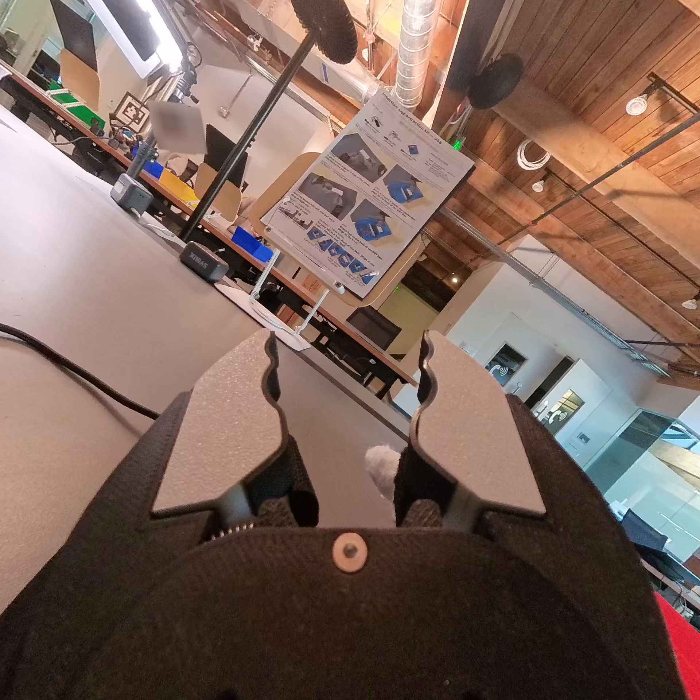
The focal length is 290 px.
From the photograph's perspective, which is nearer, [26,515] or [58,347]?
[26,515]

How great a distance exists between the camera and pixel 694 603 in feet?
5.92

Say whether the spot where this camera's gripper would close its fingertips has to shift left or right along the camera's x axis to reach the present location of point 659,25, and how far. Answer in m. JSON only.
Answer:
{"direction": "right", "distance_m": 1.965}

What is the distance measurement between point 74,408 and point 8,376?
0.03 metres

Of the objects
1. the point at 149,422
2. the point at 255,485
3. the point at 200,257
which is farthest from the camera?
the point at 200,257

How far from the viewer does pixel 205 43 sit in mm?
4605

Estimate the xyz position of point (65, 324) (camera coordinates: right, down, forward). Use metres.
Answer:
(-0.207, -0.019, 0.214)

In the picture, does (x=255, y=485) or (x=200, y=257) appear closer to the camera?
(x=255, y=485)

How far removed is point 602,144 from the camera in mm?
2635

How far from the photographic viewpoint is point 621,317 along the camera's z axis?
4443 millimetres

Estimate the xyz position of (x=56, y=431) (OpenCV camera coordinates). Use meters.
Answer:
(-0.145, 0.040, 0.145)

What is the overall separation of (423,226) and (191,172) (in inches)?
130.65

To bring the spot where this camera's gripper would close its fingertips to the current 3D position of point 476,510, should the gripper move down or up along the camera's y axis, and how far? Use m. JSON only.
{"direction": "down", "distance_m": 0.042}

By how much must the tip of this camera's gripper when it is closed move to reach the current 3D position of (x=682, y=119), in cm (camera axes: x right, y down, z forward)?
(246.5, -170.0, 203.1)

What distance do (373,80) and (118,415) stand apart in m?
3.96

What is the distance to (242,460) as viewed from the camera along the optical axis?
0.07 metres

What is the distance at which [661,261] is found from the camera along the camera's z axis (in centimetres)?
334.8

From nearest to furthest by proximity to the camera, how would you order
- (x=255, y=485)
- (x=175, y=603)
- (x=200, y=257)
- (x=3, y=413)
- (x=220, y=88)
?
(x=175, y=603), (x=255, y=485), (x=3, y=413), (x=200, y=257), (x=220, y=88)

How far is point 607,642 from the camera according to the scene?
4.3 cm

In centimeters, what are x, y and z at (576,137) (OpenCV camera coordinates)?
(204.5, -191.7, 265.1)

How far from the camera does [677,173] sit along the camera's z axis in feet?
8.21

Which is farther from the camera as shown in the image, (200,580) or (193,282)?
(193,282)

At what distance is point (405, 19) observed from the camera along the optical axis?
200.9cm

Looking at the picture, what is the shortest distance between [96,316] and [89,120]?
3.09 meters

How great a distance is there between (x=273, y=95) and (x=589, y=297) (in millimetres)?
5000

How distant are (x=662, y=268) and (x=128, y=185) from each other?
5.02 metres

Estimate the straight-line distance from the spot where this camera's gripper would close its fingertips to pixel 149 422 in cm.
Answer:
14.7
